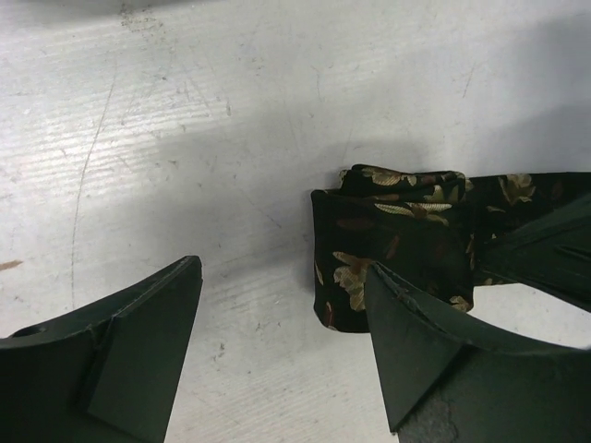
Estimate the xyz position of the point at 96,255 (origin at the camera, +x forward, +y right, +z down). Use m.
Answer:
(0.178, -0.097, 0.015)

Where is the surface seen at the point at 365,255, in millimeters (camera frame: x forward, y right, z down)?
(175, 34, 14)

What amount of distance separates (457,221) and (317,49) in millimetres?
114

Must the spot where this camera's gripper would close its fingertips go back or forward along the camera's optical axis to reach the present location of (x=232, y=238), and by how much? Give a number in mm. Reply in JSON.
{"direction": "forward", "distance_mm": 46}

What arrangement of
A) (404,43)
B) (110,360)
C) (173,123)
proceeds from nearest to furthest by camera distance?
(110,360), (173,123), (404,43)

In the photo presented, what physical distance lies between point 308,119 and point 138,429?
0.518 feet

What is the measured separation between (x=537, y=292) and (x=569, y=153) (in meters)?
0.101

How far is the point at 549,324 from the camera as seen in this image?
276mm

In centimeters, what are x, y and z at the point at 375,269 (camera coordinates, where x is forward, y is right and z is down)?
(13.0, 2.9, 1.6)

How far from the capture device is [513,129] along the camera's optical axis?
234 mm

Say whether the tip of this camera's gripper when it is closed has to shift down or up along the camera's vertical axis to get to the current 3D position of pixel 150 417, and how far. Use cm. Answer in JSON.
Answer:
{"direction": "down", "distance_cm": 3.6}

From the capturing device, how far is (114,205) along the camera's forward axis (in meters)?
0.176

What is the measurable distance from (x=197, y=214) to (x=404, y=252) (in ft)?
0.349

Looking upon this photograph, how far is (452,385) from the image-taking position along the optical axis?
0.217 ft

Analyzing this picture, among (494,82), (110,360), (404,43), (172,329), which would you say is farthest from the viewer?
(494,82)

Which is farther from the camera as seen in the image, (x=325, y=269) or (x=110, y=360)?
(x=325, y=269)

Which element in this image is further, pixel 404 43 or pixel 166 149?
pixel 404 43

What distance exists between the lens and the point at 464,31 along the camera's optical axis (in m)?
0.211

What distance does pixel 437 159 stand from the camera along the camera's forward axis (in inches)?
8.73

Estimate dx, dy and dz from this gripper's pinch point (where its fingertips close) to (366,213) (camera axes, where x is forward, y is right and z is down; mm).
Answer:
(27, 40, -23)

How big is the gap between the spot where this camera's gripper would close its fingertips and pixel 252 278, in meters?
0.057

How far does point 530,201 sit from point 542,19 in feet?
0.373

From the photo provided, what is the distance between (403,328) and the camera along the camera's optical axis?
0.312ft

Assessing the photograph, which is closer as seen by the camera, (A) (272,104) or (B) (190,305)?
(B) (190,305)

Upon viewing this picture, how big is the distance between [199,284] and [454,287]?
12.4 cm

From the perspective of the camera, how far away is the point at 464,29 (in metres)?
0.211

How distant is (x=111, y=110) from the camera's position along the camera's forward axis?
16.8 centimetres
